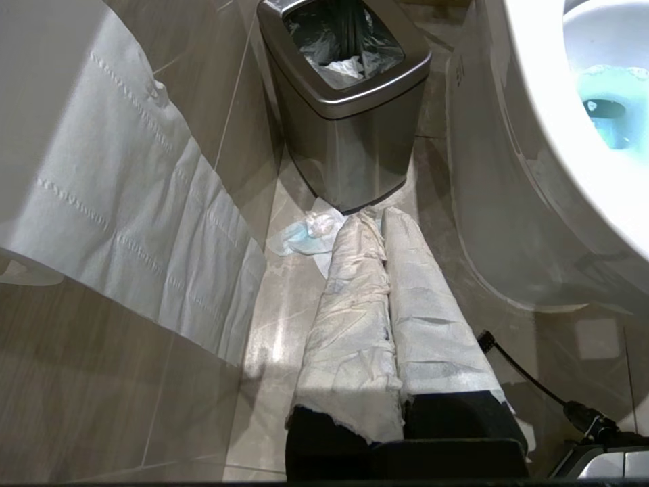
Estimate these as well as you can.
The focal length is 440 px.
Input: Give the 3D distance separating the point at (86, 314) and the point at (288, 348).
Output: 17.9 inches
Input: Which is farther from the spot the photo was taken from, the point at (238, 146) or the point at (86, 314)?
Output: The point at (238, 146)
Input: closer one? the point at (270, 447) / the point at (115, 107)
Output: The point at (115, 107)
